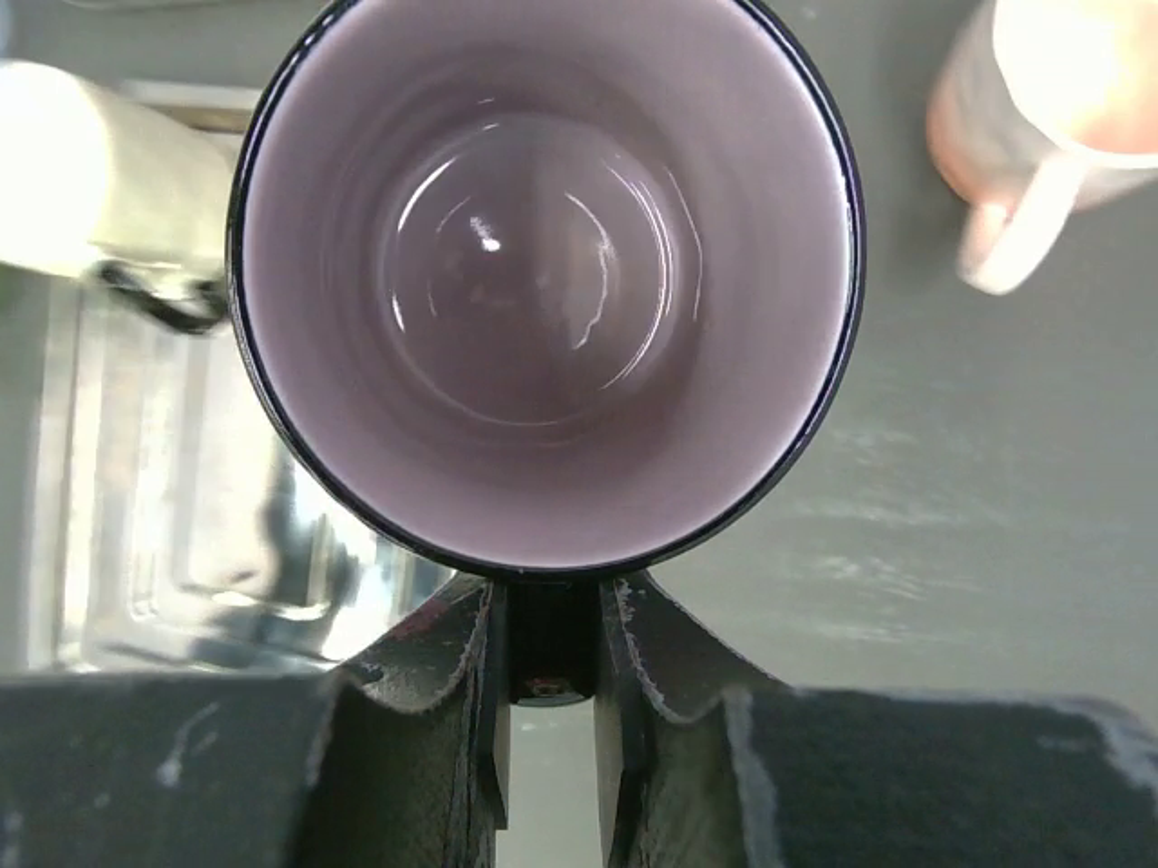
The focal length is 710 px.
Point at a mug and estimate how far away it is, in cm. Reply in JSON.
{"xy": [545, 248], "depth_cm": 13.9}
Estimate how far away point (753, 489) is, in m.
0.101
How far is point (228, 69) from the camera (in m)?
0.357
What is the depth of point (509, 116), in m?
0.124
